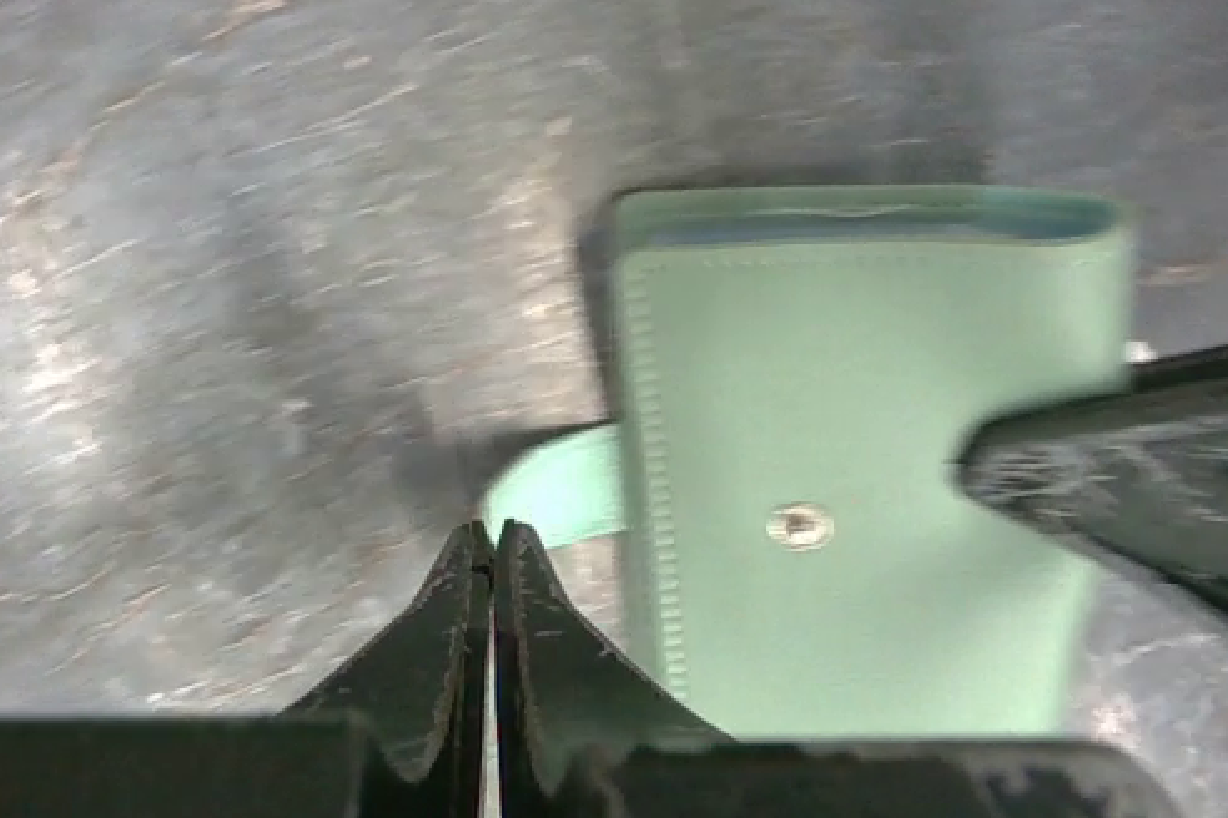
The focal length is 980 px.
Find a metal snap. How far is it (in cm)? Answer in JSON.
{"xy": [799, 524], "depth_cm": 17.1}
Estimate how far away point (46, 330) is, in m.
0.154
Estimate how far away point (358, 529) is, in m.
0.176
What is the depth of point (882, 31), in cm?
17.1
